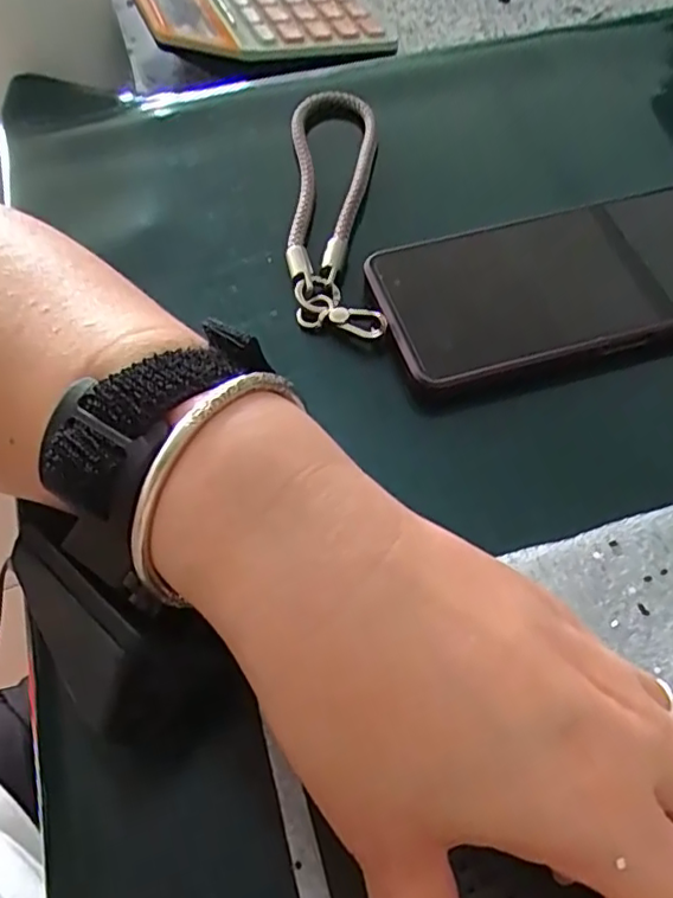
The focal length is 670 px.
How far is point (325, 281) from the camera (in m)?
0.323
